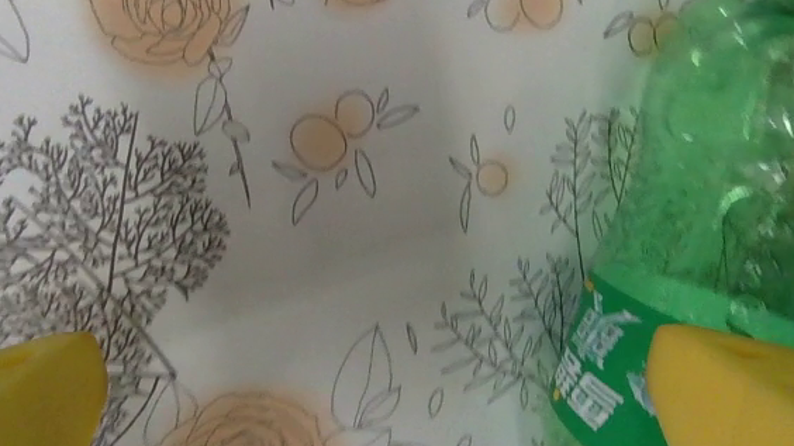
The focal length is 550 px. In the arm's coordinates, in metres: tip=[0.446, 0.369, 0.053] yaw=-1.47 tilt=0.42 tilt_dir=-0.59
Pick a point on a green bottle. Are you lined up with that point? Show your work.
Green bottle: at (708, 245)
Spot straight below the gripper: (335, 286)
Offset right in the picture ~ 0.093 m
Offset up in the picture ~ 0.004 m
Picture right, in the arm's axes = (cos(yaw), sin(yaw)) = (cos(-1.47), sin(-1.47)) = (0.101, -0.995)
Picture up, in the arm's axes = (-sin(yaw), cos(yaw)) = (0.995, 0.101)
Move = offset right * picture right + offset up * picture up = 0.093 * (0.101, -0.995) + 0.004 * (0.995, 0.101) = (0.013, -0.092) m
Target = tip + move = (0.446, 0.369) + (0.013, -0.092) = (0.459, 0.277) m
Distance to move = sqrt(0.013**2 + (-0.092)**2) = 0.093 m
Lined up (within 0.02 m)? 0.093 >= 0.02, so no
